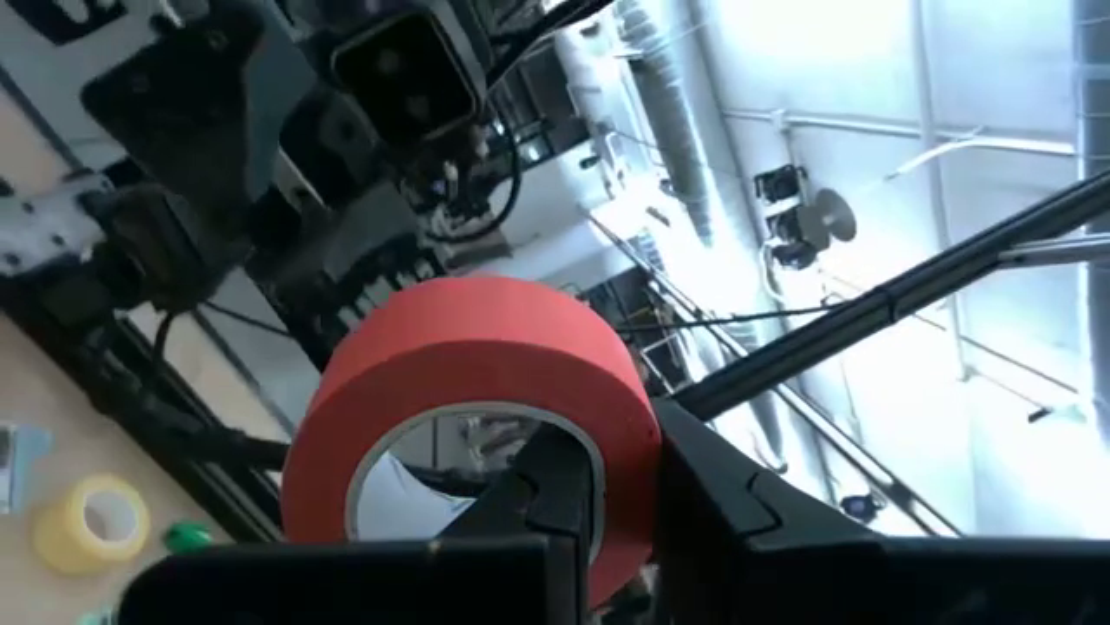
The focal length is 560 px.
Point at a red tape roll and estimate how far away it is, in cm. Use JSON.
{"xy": [472, 339], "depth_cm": 7.5}
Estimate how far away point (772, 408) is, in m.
4.608
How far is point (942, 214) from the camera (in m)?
2.767
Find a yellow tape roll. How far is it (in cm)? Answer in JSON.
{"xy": [94, 526], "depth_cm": 37.6}
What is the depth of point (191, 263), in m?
0.433
